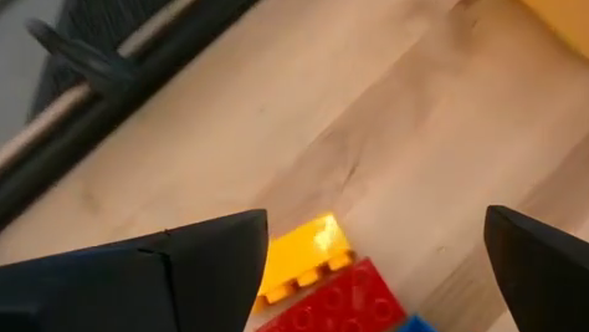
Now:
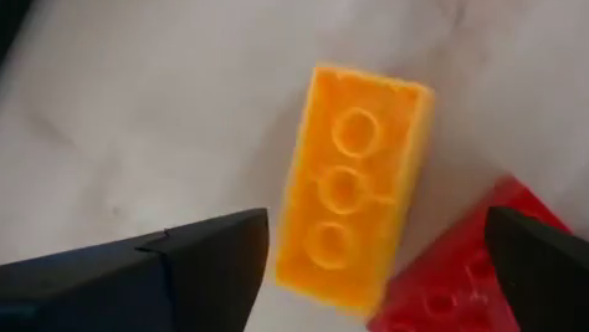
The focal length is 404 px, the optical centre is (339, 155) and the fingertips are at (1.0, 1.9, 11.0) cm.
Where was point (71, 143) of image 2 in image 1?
[101, 208]
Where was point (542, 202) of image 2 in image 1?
[388, 286]
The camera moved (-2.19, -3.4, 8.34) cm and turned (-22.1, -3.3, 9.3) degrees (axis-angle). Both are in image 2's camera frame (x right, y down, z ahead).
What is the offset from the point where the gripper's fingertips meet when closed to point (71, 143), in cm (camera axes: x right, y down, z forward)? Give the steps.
Same point in image 1: (101, 208)
Lens distortion: small
With the camera's turn undone = (101, 208) rotated by (22.1, 3.3, -9.3) degrees = (129, 87)
Disparity in x = 129 - 71 = 58 px
Pixels from centre = 129 - 339 = -210 px
Depth = (focal length × move right - pixels from centre × move ahead) / disparity = (404 × (-2.19) - (-210) × 8.34) / 58 = (-884.76 - (-1751.4)) / 58 = 866.64 / 58 = 14.9 cm
Right of the camera = (x - centre x) × depth / focal length = (71 - 339) × 14.9 / 404 = -9.9 cm
Down from the camera = (y - centre y) × depth / focal length = (143 - 155) × 14.9 / 404 = -0.4 cm
From the fingertips = (right, down, depth) - fingertips = (-9.9, -0.4, 14.9) - (1.0, 1.9, 11.0) = (-10.9, -2.3, 3.9) cm
Between the fingers? no
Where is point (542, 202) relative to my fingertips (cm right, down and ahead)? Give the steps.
Same point in image 1: (388, 286)
Lens distortion: small
With the camera's turn undone = (388, 286) rotated by (22.1, 3.3, -9.3) degrees = (417, 116)
Disparity in x = 417 - 542 = -125 px
Pixels from centre = 417 - 339 = 78 px
Depth = (focal length × move right - pixels from centre × move ahead) / disparity = (404 × (-2.19) - 78 × 8.34) / (-125) = (-884.76 - 650.52) / (-125) = -1535.28 / (-125) = 12.3 cm
Right of the camera = (x - centre x) × depth / focal length = (542 - 339) × 12.3 / 404 = 6.2 cm
Down from the camera = (y - centre y) × depth / focal length = (202 - 155) × 12.3 / 404 = 1.4 cm
From the fingertips = (right, down, depth) - fingertips = (6.2, 1.4, 12.3) - (1.0, 1.9, 11.0) = (5.2, -0.5, 1.3) cm
Between the fingers? no
